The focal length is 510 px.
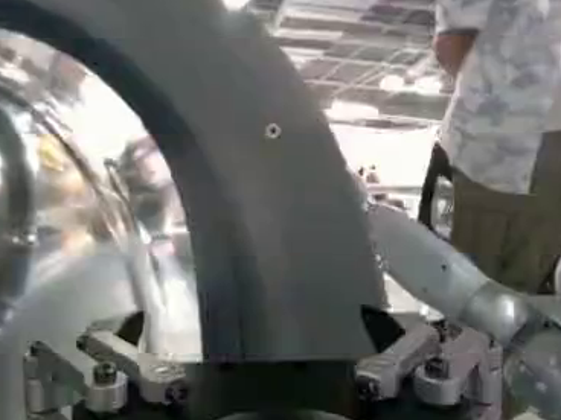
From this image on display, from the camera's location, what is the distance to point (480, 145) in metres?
1.25

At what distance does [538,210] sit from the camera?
49.14 inches

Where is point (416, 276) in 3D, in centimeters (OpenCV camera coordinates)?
(21.4, 10.5, 82.4)

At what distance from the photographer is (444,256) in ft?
2.70

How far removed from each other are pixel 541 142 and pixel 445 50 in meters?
0.31

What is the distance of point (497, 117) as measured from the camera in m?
1.22

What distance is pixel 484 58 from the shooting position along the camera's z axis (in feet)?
3.94

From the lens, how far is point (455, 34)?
1.21 metres

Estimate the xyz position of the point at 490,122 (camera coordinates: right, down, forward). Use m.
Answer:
(0.490, -0.207, 1.226)

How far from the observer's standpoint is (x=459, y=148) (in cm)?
128.6

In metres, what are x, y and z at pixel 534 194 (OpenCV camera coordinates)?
(0.593, -0.038, 1.235)

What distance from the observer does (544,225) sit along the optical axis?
4.136ft

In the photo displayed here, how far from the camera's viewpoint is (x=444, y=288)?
81.1 cm
